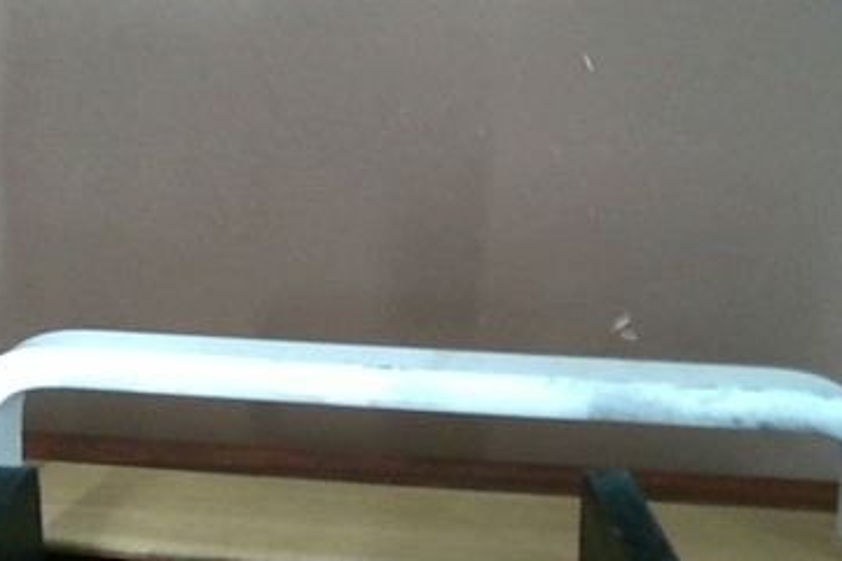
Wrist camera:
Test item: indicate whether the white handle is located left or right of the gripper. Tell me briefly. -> right
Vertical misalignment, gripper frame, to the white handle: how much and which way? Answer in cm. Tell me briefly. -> The white handle is 2.7 centimetres up.
